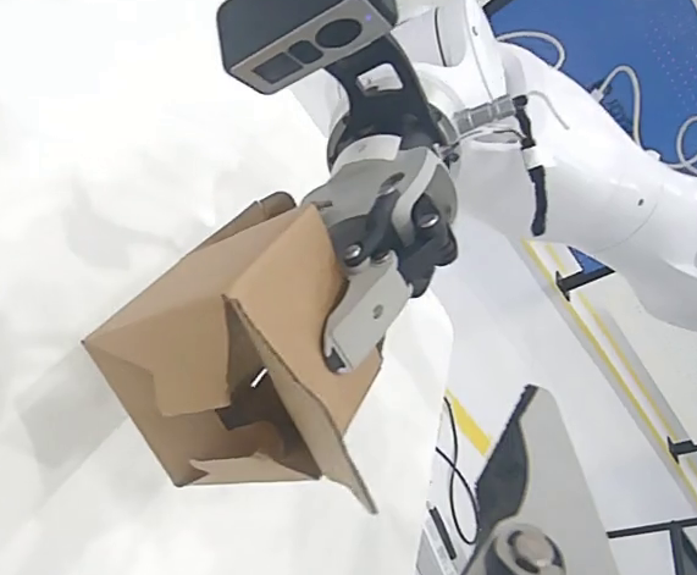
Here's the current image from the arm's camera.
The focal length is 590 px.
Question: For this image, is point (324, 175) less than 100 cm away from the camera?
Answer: Yes

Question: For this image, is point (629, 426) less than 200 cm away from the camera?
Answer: No

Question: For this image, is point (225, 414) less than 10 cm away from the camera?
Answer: No

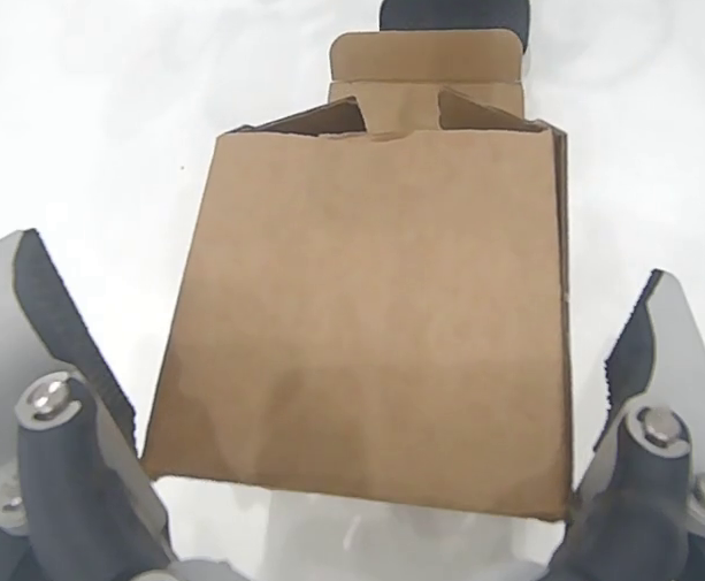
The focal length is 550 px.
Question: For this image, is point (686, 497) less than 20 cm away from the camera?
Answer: Yes

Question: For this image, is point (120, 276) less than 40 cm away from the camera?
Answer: Yes

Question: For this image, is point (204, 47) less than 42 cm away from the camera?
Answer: Yes

